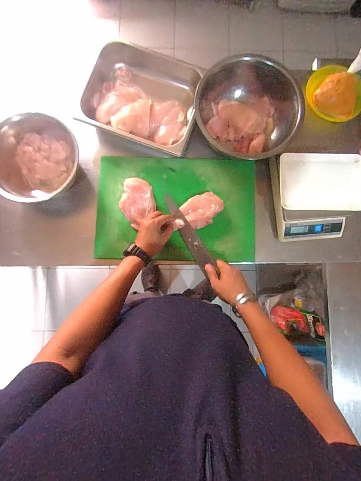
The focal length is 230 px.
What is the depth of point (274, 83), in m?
0.571
